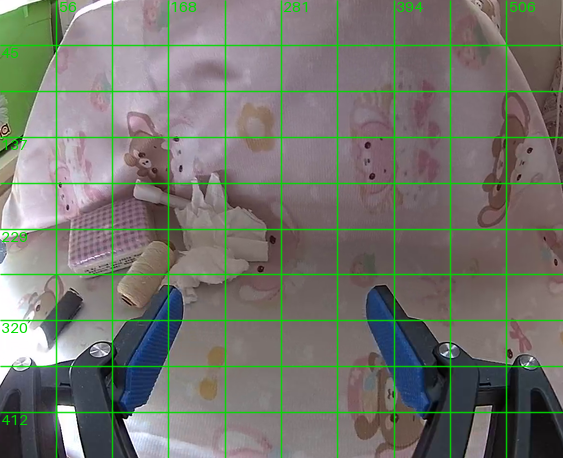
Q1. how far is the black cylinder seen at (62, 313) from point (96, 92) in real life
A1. 17.3 cm

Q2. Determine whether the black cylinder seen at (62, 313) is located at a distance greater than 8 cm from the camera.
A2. Yes

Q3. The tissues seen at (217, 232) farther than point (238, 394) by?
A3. 6.1 cm

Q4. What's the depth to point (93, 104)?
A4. 19.1 cm

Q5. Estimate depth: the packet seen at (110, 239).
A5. 20.3 cm

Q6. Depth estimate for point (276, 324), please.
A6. 18.6 cm

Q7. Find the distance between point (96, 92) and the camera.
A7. 18.7 cm

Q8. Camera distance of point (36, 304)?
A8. 18.3 cm

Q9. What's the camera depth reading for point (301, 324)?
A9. 18.6 cm

